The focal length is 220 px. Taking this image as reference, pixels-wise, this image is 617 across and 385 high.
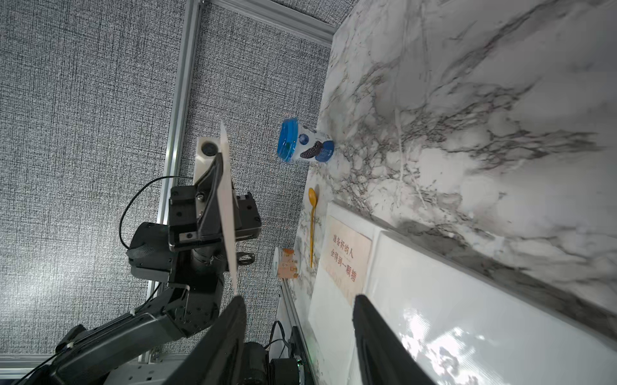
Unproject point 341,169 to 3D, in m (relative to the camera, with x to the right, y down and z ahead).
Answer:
(0.082, -0.033, 0.431)

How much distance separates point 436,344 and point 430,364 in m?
0.018

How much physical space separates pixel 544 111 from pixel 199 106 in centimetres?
68.7

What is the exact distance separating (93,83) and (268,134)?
0.467 metres

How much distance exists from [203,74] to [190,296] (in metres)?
0.562

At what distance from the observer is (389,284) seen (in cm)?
21.8

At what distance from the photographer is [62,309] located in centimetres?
61.2

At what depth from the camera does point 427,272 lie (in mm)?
181

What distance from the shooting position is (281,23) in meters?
0.637

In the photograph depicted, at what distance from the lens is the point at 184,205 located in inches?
9.48

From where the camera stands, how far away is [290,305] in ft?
2.045

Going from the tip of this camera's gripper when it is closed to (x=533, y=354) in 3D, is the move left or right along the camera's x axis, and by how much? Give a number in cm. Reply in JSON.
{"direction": "right", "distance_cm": 13.0}

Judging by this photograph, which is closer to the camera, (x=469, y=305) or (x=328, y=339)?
(x=469, y=305)

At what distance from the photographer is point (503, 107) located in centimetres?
16.5

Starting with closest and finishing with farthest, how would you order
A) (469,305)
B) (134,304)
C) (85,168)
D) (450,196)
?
(469,305), (450,196), (85,168), (134,304)

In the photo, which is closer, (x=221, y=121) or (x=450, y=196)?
(x=450, y=196)

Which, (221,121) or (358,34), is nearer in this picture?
(358,34)

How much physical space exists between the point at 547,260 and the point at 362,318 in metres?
0.133

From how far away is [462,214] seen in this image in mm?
182

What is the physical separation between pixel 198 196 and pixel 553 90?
0.295 meters

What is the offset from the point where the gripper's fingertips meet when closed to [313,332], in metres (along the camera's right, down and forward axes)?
(0.026, 0.224, 0.340)

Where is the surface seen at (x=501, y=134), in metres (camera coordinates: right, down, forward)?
(0.153, -0.037, 0.164)

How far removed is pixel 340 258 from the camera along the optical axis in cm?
36.2

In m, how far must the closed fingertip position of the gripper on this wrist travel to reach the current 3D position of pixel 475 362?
0.140

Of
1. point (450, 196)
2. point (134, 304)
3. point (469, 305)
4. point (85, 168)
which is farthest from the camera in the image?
point (134, 304)

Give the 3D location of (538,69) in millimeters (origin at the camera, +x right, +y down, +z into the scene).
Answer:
(164, -75, 148)

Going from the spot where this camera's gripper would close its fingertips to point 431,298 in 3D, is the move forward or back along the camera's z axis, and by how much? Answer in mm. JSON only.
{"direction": "forward", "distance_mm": 81}
